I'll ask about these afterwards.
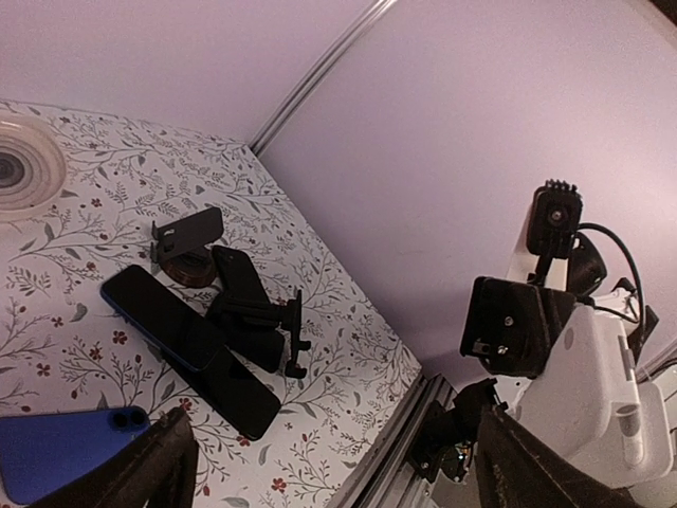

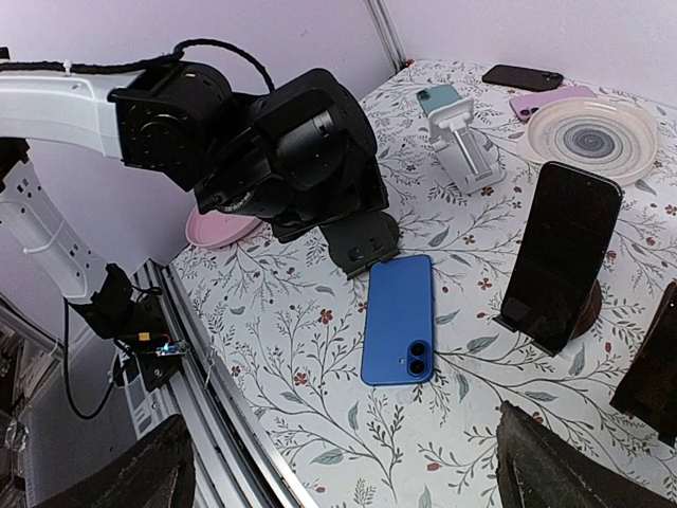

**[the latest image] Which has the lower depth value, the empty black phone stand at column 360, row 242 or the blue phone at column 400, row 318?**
the blue phone

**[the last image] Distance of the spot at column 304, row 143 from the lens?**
22.0cm

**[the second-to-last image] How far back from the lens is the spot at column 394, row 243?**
79.1cm

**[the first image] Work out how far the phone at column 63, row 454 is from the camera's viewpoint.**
19.6cm

